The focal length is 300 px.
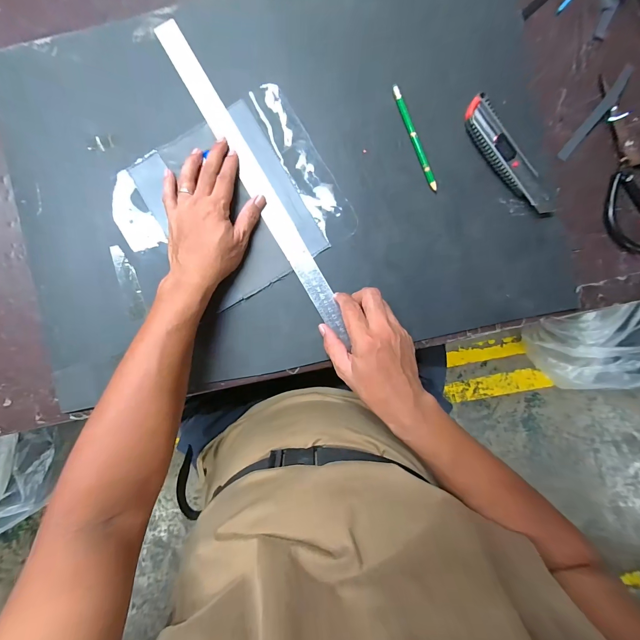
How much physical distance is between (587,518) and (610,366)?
60.7 cm

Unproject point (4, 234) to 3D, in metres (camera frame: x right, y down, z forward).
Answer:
(-0.415, -0.112, 0.377)

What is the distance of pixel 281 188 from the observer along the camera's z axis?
0.378 meters

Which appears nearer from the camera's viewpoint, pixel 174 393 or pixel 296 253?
pixel 174 393

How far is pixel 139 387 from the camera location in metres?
0.291

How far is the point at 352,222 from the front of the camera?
0.375m

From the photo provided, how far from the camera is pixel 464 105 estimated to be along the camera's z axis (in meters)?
0.372

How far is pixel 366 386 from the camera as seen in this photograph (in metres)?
0.317

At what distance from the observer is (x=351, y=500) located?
0.895ft

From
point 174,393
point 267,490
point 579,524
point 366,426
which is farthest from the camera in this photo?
point 579,524

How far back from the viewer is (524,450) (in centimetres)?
119.0

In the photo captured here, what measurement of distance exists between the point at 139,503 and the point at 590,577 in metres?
0.404

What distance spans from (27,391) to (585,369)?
1.422 m

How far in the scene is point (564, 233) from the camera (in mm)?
380

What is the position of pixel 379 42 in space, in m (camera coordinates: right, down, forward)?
(0.073, -0.341, 0.368)

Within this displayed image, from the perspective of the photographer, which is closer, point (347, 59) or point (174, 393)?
point (174, 393)

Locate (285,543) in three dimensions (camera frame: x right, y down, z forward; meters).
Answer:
(-0.027, 0.172, 0.232)

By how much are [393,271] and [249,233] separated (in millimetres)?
183

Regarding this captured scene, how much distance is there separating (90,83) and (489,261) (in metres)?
0.556

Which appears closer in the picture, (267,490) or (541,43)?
(267,490)

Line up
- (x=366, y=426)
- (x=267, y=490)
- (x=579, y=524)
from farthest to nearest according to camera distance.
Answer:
(x=579, y=524) > (x=366, y=426) > (x=267, y=490)

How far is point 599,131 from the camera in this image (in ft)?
1.252

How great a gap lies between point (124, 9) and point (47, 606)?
627 millimetres
